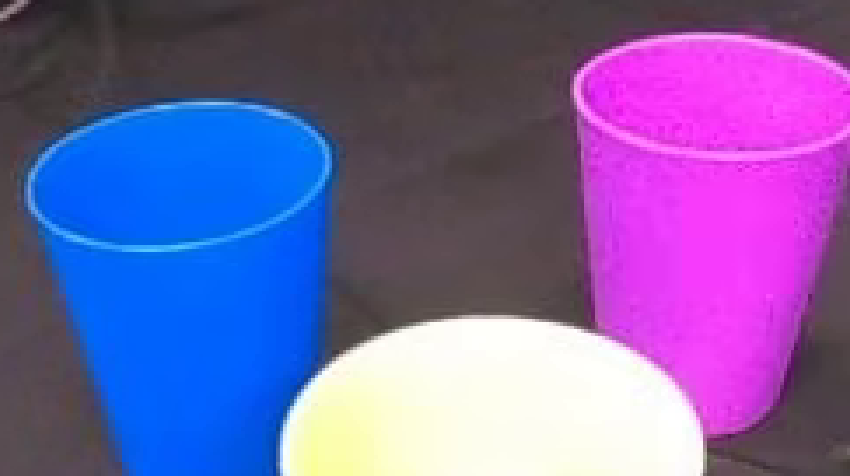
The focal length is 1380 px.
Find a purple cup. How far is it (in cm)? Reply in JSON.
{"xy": [669, 257], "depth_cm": 29.9}
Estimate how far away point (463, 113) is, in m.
0.48
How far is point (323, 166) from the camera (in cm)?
28.5
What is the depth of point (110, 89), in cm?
51.5
